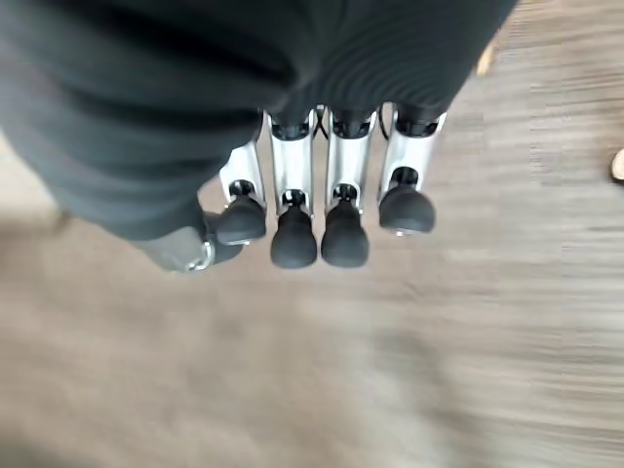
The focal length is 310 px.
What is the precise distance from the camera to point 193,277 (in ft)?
2.14

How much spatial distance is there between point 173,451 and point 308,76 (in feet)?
2.70

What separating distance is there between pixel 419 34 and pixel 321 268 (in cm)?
48.9

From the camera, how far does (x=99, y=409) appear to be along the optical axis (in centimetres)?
76.6

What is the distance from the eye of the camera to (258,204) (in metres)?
0.12

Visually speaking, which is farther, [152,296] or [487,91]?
[152,296]

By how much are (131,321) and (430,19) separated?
2.655 ft

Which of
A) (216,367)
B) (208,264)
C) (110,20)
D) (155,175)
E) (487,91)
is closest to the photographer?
(110,20)

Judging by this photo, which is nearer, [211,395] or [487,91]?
[487,91]

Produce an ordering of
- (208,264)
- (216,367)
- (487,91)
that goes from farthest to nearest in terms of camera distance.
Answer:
(216,367), (487,91), (208,264)

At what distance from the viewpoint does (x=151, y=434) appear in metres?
0.70

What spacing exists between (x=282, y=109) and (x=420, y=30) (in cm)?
3.6

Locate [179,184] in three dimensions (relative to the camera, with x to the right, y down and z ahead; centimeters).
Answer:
(-2.6, -1.4, 6.9)

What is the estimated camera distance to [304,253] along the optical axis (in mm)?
112

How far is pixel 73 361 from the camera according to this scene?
80.7 centimetres

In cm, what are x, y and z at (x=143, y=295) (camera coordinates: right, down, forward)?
(-35.0, 10.8, 70.6)

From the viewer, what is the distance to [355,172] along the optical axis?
113mm

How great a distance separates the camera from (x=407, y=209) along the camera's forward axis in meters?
0.11

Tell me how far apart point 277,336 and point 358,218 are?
0.50m

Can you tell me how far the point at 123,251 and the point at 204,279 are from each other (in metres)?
0.24

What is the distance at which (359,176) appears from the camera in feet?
0.38

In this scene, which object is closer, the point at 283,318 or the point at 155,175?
the point at 155,175

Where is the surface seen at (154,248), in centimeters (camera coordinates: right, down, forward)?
(-3.9, 0.0, 8.5)
